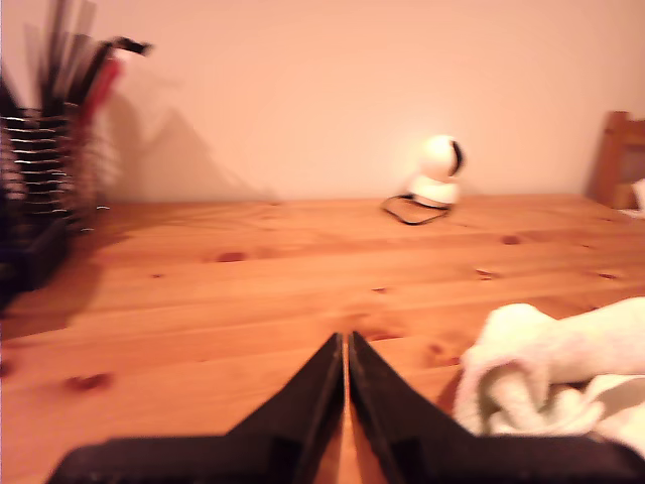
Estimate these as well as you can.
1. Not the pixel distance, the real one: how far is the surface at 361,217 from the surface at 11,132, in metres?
0.464 metres.
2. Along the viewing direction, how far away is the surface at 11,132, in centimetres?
47.2 centimetres.
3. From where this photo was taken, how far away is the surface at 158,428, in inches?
12.6 inches.
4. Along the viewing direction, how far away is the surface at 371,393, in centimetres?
9.4 centimetres.
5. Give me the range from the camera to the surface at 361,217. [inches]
28.9 inches.
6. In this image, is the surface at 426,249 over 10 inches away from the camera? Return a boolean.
True
